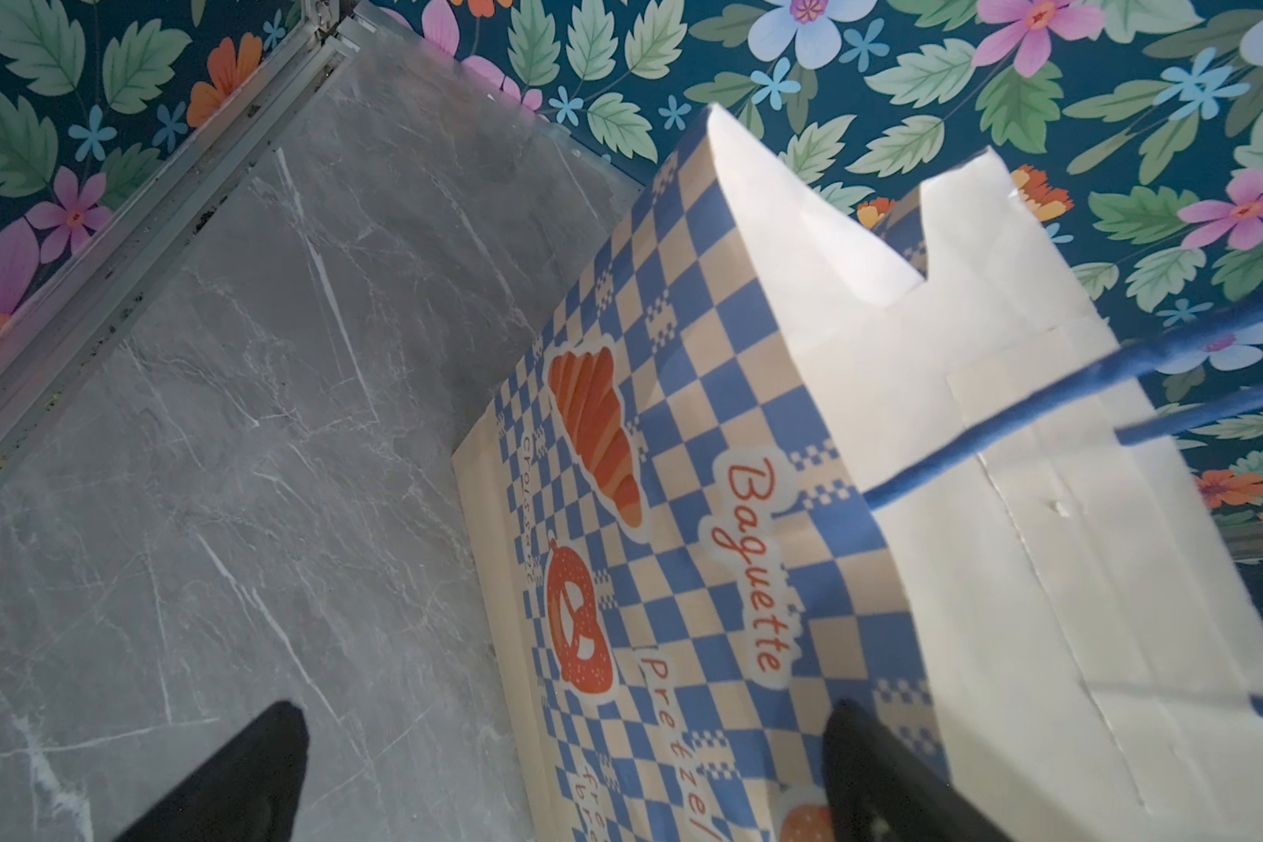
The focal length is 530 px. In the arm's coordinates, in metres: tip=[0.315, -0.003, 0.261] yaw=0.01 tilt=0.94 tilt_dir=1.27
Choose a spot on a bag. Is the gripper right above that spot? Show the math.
Bag: at (753, 364)
Going straight down, the gripper lands at: (396, 698)
Gap right in the image ~ 0.038 m
Gap up in the image ~ 0.069 m
Image right, in the arm's axes = (cos(yaw), sin(yaw)) = (cos(0.01), sin(0.01)) = (1.000, 0.010)
Image up, in the arm's axes = (-sin(yaw), cos(yaw)) = (-0.010, 1.000)
Move = gap right * image right + gap up * image up = 0.038 * (1.000, 0.010) + 0.069 * (-0.010, 1.000) = (0.037, 0.069) m
New position = tip + move = (0.315, -0.003) + (0.037, 0.069) = (0.352, 0.066) m
Length of the move = sqrt(0.037**2 + 0.069**2) = 0.078 m
Lined up (within 0.02 m)? 0.078 >= 0.02, so no
